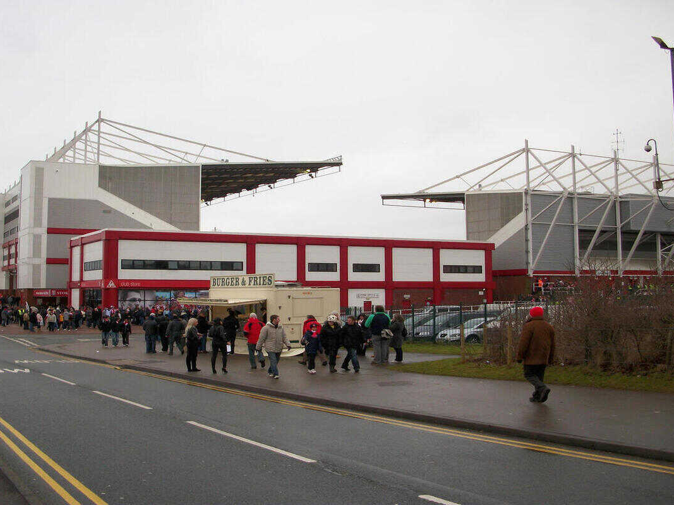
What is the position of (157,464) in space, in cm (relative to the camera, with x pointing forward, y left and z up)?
(749, 218, -259)

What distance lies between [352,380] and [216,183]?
66323 millimetres

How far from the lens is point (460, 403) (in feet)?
37.8

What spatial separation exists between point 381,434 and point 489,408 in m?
2.42

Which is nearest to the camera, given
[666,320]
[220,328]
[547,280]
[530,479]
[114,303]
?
[530,479]

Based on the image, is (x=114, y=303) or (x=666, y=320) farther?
(x=114, y=303)

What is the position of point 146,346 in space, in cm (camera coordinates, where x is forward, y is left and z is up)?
(2680, 831, -409)

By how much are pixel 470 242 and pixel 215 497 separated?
6197cm

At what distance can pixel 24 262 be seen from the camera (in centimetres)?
6875

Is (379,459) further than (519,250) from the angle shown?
No

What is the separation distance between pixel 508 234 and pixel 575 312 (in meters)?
57.1

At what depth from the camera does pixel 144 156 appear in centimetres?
6929

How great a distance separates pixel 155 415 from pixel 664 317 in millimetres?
9996

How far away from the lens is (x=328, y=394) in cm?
1303

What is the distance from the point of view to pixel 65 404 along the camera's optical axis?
39.4ft

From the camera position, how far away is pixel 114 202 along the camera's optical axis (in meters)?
67.2

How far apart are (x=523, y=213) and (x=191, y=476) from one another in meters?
64.7

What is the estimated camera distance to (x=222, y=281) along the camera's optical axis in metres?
26.2

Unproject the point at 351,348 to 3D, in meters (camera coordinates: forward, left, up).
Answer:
(16.67, -0.38, -2.57)

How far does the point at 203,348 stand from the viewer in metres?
23.7

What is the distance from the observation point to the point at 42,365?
20.6 meters

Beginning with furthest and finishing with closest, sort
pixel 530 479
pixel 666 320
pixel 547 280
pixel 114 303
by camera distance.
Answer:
1. pixel 547 280
2. pixel 114 303
3. pixel 666 320
4. pixel 530 479
